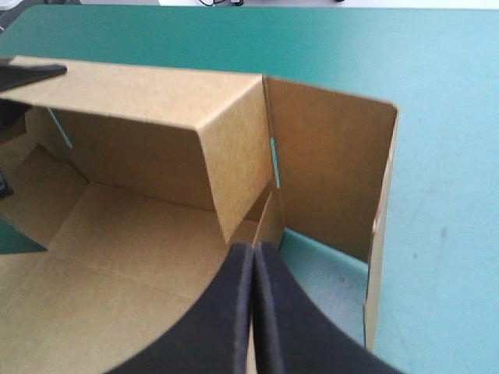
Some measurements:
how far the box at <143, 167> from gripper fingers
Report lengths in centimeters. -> I estimate 33.8 cm.
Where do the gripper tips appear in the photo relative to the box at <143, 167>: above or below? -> In the photo, the gripper tips are below the box at <143, 167>.
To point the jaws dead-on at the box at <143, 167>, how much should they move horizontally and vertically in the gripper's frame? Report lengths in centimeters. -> The gripper should go 12.2 cm left and 8.0 cm down.
